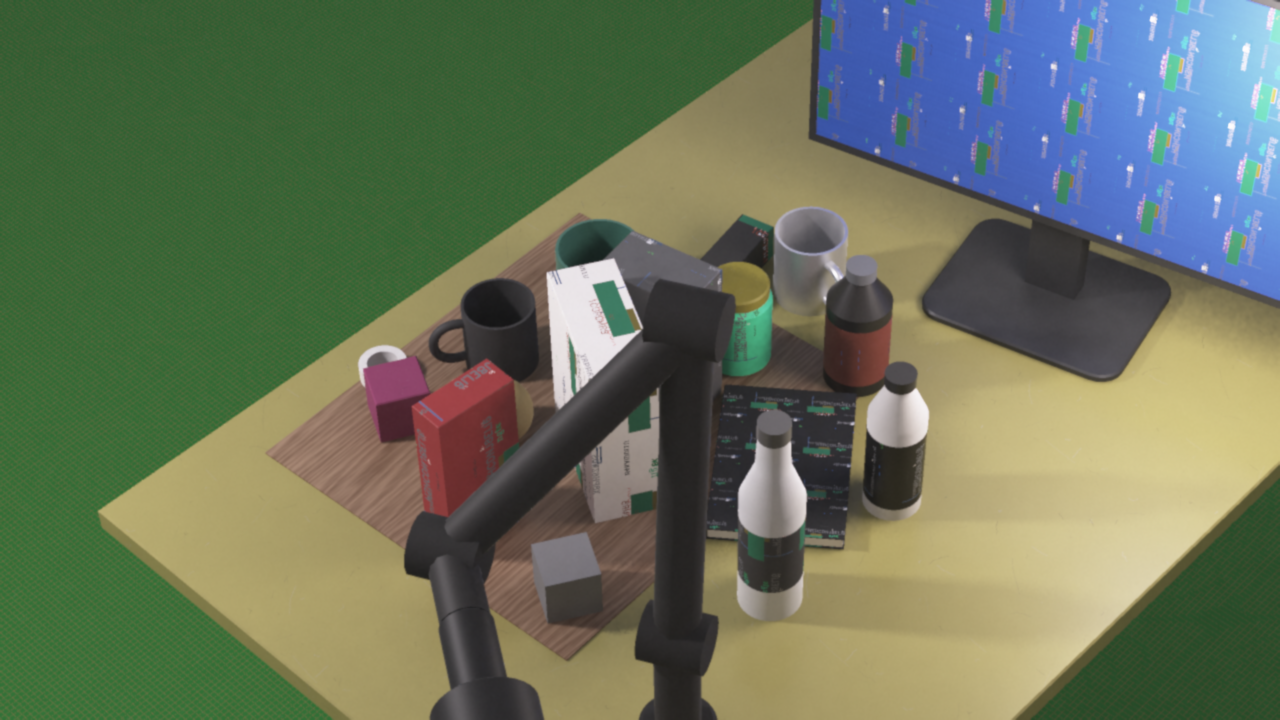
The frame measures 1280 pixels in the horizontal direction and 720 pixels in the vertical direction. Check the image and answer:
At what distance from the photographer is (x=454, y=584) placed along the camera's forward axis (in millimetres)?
1915

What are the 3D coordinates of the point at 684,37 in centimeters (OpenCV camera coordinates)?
(7.8, -56.7, 438.4)

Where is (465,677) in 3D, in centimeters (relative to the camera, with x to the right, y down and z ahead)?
(-13.0, 23.7, 185.9)

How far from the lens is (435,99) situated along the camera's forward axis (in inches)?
168.32

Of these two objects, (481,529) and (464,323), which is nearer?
(481,529)

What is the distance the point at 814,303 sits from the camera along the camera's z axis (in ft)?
8.350

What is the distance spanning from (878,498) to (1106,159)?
1.304 feet

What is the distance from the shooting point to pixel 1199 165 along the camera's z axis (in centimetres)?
234.2

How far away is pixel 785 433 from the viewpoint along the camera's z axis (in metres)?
2.125

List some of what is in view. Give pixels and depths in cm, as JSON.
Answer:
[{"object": "monitor", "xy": [1069, 153], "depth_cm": 241.8}, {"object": "bottle", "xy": [771, 525], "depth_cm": 218.2}]

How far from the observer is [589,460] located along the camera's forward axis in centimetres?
231.2

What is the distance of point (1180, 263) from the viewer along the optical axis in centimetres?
243.1

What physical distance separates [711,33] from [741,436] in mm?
2078

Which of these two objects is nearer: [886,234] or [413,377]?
[413,377]

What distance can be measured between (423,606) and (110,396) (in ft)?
5.300

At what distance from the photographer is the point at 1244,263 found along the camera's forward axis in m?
2.388

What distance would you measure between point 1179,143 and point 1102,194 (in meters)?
0.114

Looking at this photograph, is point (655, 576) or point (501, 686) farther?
point (655, 576)
